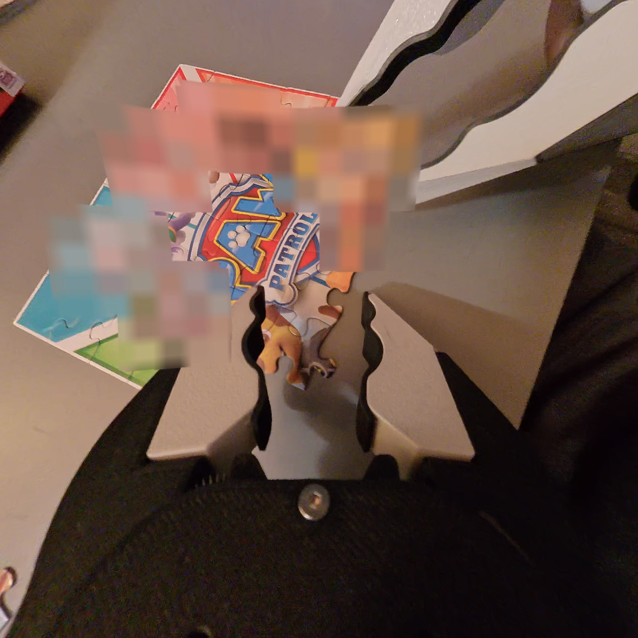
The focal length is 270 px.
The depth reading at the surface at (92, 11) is 245 mm.
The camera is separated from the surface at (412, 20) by 97 mm.
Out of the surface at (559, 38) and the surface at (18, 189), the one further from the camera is the surface at (18, 189).
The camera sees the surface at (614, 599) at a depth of 119 mm.
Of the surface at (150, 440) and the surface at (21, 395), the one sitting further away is the surface at (21, 395).
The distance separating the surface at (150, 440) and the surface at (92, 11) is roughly 397 mm.
